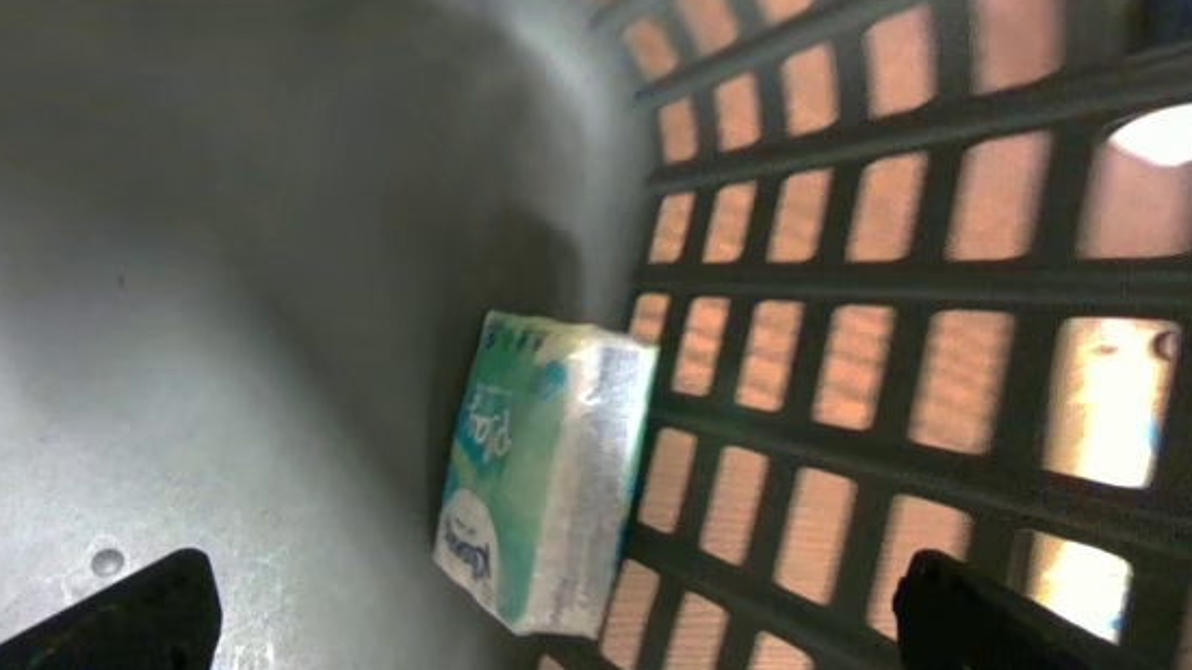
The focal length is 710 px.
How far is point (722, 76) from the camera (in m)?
0.191
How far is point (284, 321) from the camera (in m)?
0.186
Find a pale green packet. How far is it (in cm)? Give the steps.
Position in the image: (549, 430)
Endpoints: (515, 629), (567, 326)
Size in pixels = √((567 - 515)² + (629 - 326)²) = 307 px
Real size ≈ 7.2 cm
Depth = focal length × real size / size in pixels = 710 × 7.2 / 307 = 16.7 cm
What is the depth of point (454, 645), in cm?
21.0
